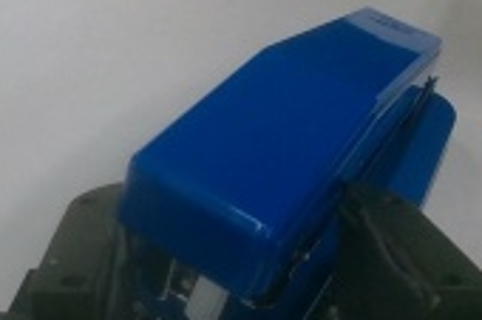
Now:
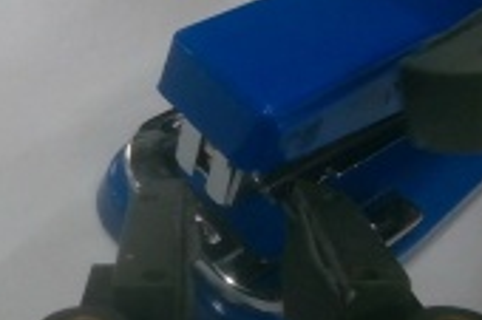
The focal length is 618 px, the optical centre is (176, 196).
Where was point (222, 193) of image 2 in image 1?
moved
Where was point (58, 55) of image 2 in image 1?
out of view
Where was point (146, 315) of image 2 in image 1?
on the gripper
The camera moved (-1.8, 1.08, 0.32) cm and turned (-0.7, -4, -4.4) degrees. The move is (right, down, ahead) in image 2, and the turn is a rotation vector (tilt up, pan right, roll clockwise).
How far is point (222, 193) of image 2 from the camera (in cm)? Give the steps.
Match in image 1: it moved, so can't triangulate
Depth ≈ 10.4 cm
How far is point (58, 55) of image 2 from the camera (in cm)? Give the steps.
Match in image 1: out of view, so can't triangulate
Depth ≈ 17.1 cm
